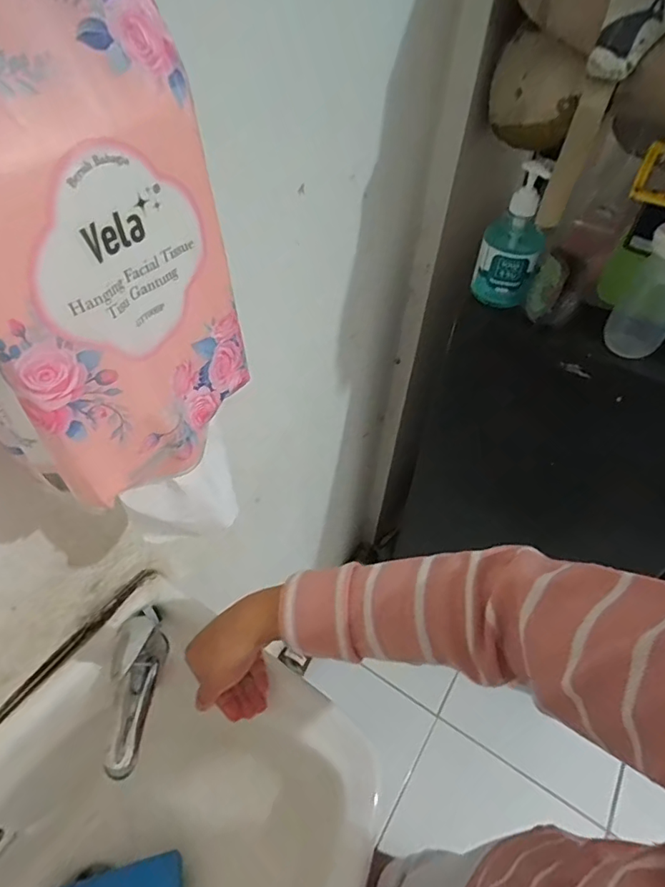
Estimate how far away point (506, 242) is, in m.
0.633
